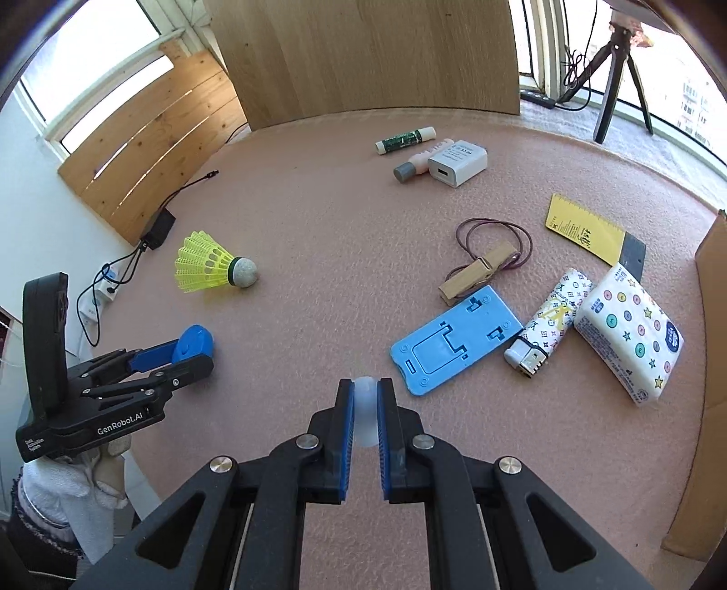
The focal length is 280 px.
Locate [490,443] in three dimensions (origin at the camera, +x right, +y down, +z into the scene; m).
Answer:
(0.069, 0.070, 0.131)

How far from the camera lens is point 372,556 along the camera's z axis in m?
0.117

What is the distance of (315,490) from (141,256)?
55.1 centimetres

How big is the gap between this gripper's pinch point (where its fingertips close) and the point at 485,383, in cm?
7.1

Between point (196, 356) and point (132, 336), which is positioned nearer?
point (196, 356)

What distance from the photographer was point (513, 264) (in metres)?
0.175

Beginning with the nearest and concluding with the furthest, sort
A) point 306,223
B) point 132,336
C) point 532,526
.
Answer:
1. point 532,526
2. point 306,223
3. point 132,336

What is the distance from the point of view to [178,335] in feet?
0.826

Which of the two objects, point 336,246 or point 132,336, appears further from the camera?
point 132,336

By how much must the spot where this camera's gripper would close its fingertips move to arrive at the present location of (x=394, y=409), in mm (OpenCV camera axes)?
(9, -2, -32)

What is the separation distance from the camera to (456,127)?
275 mm

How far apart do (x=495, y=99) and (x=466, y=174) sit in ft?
0.630

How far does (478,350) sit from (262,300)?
17.6 cm

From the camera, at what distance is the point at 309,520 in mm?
137

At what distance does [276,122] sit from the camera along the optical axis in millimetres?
466

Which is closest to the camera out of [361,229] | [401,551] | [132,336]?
[401,551]

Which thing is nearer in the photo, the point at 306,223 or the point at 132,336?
the point at 306,223

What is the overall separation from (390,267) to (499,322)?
8.9cm

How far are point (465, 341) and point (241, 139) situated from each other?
0.646 m

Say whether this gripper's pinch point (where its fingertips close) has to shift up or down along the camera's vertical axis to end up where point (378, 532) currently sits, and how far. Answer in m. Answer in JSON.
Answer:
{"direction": "down", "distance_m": 0.087}

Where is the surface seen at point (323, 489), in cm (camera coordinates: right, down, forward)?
(-1.1, 4.7, 6.5)

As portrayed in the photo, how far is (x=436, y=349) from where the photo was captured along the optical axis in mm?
161

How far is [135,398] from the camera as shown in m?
0.119

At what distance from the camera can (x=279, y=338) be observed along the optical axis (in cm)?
20.6

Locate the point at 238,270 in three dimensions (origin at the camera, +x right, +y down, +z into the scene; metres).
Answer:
(-0.110, -0.039, 0.226)

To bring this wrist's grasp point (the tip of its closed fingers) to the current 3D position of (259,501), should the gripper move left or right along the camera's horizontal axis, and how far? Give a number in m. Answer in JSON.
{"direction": "left", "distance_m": 0.027}

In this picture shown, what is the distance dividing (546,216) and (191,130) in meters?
0.699
